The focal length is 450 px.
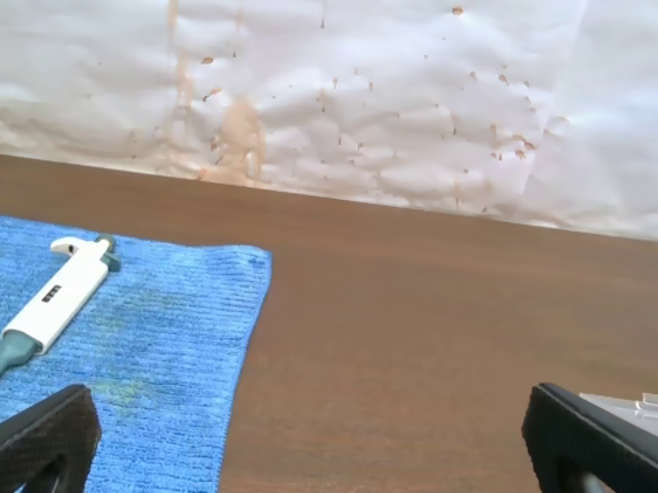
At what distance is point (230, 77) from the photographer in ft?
1.837

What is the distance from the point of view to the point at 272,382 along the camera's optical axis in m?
0.323

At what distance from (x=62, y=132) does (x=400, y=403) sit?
57.1 centimetres

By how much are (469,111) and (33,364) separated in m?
0.540

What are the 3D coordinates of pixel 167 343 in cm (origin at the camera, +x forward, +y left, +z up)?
(33.6, 12.5, -7.5)

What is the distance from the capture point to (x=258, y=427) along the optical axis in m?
0.288

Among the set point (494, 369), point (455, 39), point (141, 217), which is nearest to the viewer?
point (494, 369)

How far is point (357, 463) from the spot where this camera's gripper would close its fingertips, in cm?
20.9

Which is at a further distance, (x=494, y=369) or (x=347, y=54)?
(x=347, y=54)

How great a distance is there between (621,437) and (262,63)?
0.562 meters

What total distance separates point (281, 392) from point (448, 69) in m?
0.439

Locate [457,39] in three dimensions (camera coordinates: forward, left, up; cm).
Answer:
(54.0, -15.2, 24.8)

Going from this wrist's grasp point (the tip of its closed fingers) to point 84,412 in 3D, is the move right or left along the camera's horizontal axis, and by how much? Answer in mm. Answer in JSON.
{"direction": "left", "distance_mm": 47}

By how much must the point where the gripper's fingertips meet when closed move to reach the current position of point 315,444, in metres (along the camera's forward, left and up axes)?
(0.188, 0.003, -0.091)

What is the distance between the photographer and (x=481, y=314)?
435mm

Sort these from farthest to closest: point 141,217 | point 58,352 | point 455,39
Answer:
point 455,39
point 141,217
point 58,352

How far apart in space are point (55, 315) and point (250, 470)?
187 millimetres

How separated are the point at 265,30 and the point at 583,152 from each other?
0.438m

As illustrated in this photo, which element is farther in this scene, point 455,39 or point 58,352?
point 455,39

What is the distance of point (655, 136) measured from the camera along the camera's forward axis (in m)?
0.593

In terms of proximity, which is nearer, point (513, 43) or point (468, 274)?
point (468, 274)

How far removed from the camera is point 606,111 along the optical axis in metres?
0.579

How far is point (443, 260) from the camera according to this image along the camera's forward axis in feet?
1.693

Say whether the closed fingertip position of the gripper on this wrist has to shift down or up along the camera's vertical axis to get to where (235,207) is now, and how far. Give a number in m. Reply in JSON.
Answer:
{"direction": "up", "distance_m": 0.085}

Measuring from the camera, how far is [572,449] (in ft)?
0.255

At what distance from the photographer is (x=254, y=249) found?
45.3 centimetres

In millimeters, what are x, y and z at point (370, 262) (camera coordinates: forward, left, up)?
(489, -45, -17)
